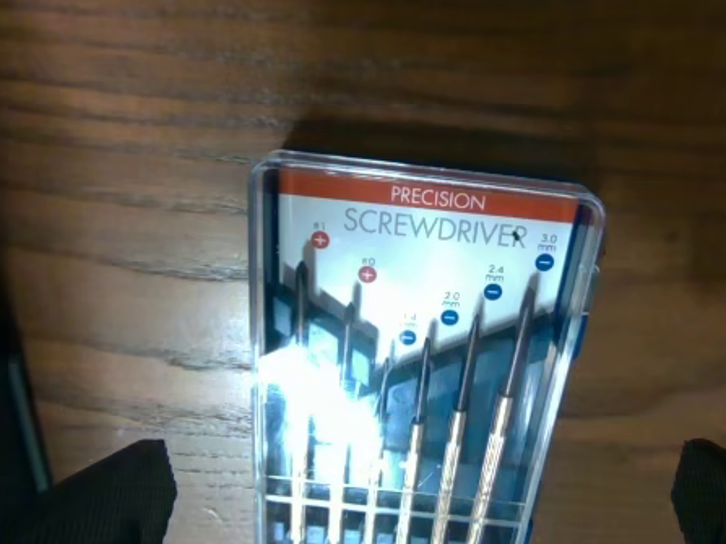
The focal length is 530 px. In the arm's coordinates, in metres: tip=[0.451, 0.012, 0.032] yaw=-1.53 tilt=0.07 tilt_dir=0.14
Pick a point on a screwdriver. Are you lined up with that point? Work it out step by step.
Screwdriver: at (505, 400)
Where the gripper would land: (420, 377)
Offset right in the image ≈ 0.021 m
Offset up in the image ≈ -0.005 m
Image right, in the arm's axes = (cos(yaw), sin(yaw)) = (cos(-1.53), sin(-1.53)) = (0.041, -0.999)
Image up, in the arm's axes = (-sin(yaw), cos(yaw)) = (0.999, 0.041)
Move = offset right · image right + offset up · image up = 0.021 · (0.041, -0.999) + (-0.005) · (0.999, 0.041) = (-0.004, -0.021) m
Target = tip + move = (0.451, 0.012) + (-0.004, -0.021) = (0.447, -0.009) m
Length of the move = √((-0.004)² + (-0.021)²) = 0.021 m
Lined up (within 0.02 m)? 0.021 ≥ 0.02, so no
